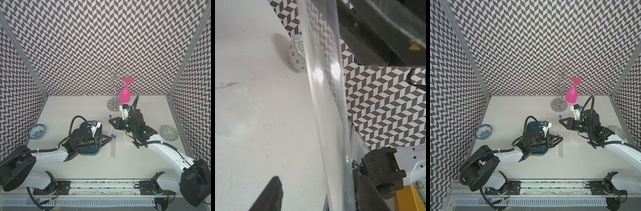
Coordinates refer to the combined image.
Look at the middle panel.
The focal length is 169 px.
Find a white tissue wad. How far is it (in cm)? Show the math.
Pixel: (225, 112)
Endpoints: (218, 86), (238, 135)
Size in the image = sqrt((238 - 218)^2 + (135 - 86)^2) = 53 px
Real size ≈ 7.8 cm
Depth = focal length * real size / size in the image = 169 * 7.8 / 53 = 24.9 cm
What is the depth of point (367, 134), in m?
0.666
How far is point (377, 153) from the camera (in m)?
0.371
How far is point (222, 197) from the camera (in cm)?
20.2
